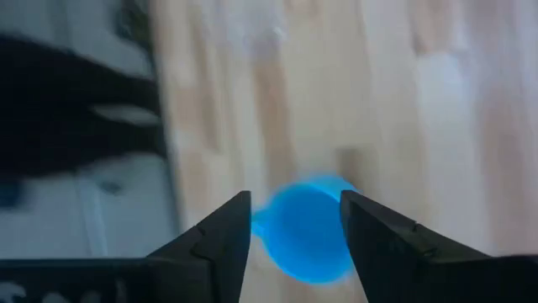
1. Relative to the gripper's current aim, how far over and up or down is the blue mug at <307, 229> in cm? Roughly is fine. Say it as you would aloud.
Right by two centimetres; down by nine centimetres
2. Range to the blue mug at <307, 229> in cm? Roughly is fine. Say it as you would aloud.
Twenty-four centimetres
